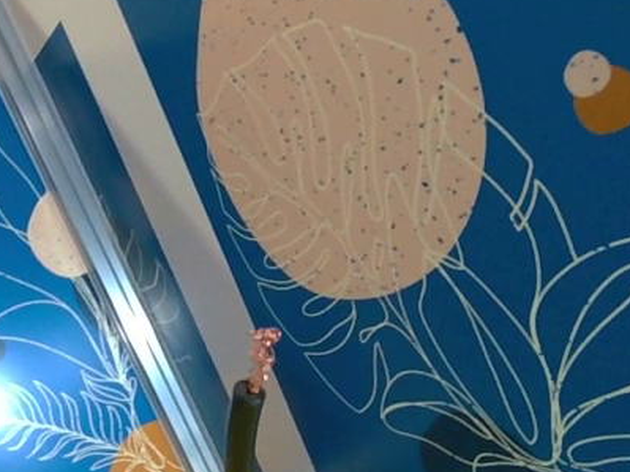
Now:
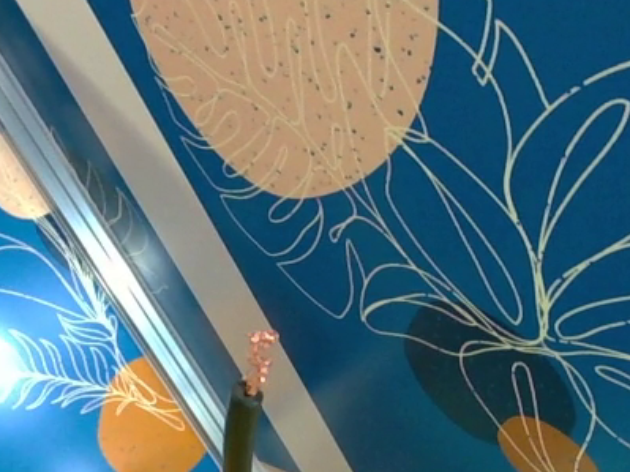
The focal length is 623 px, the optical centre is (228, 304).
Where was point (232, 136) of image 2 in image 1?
[278, 233]
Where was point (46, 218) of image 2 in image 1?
[83, 278]
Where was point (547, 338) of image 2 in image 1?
[559, 461]
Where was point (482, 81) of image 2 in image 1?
[518, 227]
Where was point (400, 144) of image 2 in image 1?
[436, 267]
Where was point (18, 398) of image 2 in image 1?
[32, 448]
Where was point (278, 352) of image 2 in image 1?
[293, 435]
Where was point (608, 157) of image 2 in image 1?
[627, 310]
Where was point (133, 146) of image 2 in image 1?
[179, 225]
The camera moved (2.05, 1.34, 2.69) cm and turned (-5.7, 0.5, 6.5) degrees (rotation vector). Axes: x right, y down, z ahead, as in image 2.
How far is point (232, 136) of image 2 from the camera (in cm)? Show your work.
Match in image 1: (278, 233)
Lens distortion: small
With the camera's turn undone = (278, 233) rotated by (5.7, -0.5, -6.5) degrees = (261, 164)
Shift in x = 261 - 232 = 29 px
Pixels from centre = 261 - 228 = 33 px
Depth = (focal length * move right - pixels from centre * move ahead) / shift = (623 * 2.05 - 33 * 2.69) / 29 = (1277.15 - 88.77) / 29 = 1188.38 / 29 = 41.0 cm
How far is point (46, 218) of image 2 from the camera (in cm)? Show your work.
Match in image 1: (83, 278)
Lens distortion: small
With the camera's turn undone = (83, 278) rotated by (5.7, -0.5, -6.5) degrees = (71, 233)
Shift in x = 71 - 46 = 25 px
Pixels from centre = 71 - 228 = -157 px
Depth = (focal length * move right - pixels from centre * move ahead) / shift = (623 * 2.05 - (-157) * 2.69) / 25 = (1277.15 - (-422.33)) / 25 = 1699.48 / 25 = 68.0 cm
